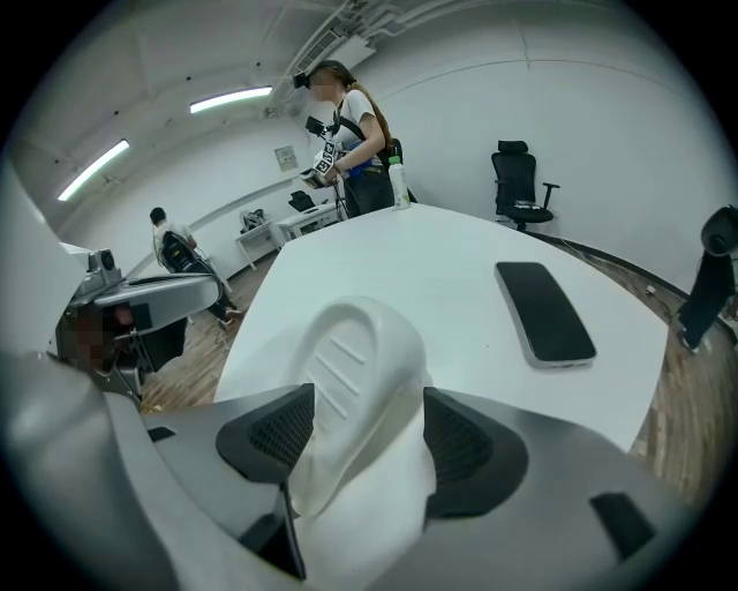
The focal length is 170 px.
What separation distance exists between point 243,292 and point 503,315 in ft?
10.572

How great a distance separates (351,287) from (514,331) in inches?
9.39

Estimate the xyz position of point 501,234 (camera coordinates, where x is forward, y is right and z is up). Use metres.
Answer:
(0.316, 0.289, 0.141)

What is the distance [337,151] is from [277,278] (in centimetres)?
70.2

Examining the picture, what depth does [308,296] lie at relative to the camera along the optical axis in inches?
12.04

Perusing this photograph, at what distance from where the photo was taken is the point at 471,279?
230 millimetres

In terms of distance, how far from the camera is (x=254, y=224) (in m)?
2.996

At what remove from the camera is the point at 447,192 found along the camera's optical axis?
219.7 centimetres

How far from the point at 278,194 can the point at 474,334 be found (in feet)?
14.872

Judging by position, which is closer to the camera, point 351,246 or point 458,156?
point 351,246

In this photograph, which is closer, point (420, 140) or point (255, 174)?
point (420, 140)

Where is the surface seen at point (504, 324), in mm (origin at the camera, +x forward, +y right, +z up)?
(161, 147, -28)

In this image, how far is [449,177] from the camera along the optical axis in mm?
2045

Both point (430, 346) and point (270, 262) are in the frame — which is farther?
point (270, 262)

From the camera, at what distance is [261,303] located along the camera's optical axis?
0.331 metres

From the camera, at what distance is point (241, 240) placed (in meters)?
3.025

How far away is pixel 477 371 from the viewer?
0.134 metres

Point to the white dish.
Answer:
(353, 380)
